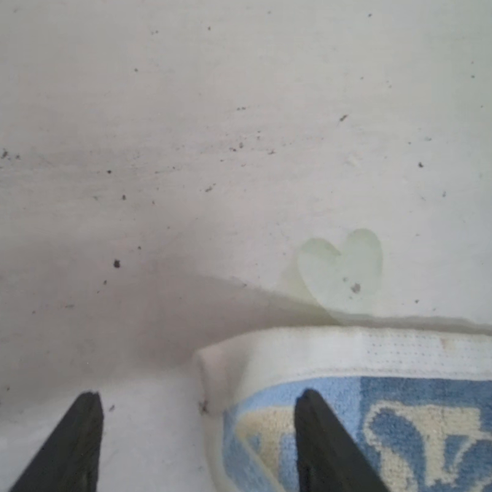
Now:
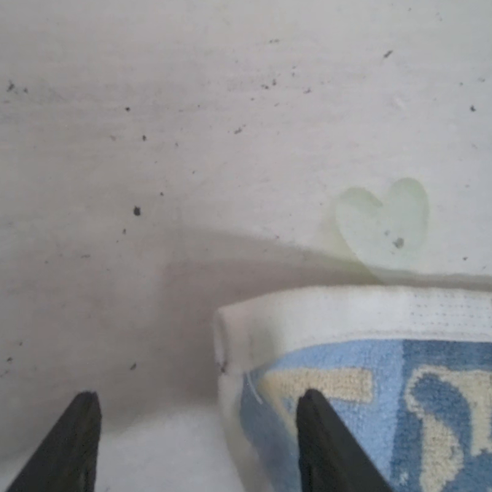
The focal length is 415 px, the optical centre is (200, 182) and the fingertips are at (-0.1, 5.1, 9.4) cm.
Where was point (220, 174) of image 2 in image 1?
[193, 229]
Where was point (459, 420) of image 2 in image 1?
[413, 452]
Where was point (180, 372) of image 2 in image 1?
[155, 412]
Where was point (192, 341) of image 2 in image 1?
[167, 383]
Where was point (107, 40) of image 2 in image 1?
[91, 111]
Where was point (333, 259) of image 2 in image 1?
[296, 304]
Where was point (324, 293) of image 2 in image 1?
[288, 334]
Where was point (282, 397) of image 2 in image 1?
[251, 435]
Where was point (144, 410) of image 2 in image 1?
[121, 449]
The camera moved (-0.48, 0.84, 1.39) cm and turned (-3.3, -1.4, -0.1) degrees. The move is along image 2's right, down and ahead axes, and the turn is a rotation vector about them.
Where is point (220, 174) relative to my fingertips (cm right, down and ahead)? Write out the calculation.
In image 1: (193, 229)
Lens distortion: small, but non-square pixels can throw off triangulation
Depth ~ 11.7 cm
Right of the camera = (x - centre x) * depth / focal length = (220 - 200) * 11.7 / 415 = 0.6 cm
Down from the camera = (y - centre y) * depth / focal length = (174 - 182) * 11.7 / 415 = -0.2 cm
From the fingertips = (right, down, depth) - fingertips = (0.6, -0.2, 11.7) - (-0.1, 5.1, 9.4) = (0.7, -5.3, 2.3) cm
Between the fingers? no
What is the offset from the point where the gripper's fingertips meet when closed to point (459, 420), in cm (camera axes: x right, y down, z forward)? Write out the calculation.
In image 1: (413, 452)
Lens distortion: small
Without the rotation = (413, 452) rotated by (3.3, 1.4, 0.1) degrees = (418, 423)
Shift in x = 418 - 459 = -41 px
Pixels from centre = 418 - 200 = 218 px
Depth = (focal length * move right - pixels from centre * move ahead) / shift = (415 * (-0.48) - 218 * 1.39) / (-41) = (-199.2 - 303.02) / (-41) = -502.22 / (-41) = 12.2 cm
Right of the camera ~ 7.6 cm
Down from the camera ~ 6.6 cm
From the fingertips = (right, down, depth) - fingertips = (7.6, 6.6, 12.2) - (-0.1, 5.1, 9.4) = (7.7, 1.5, 2.8) cm
Between the fingers? no
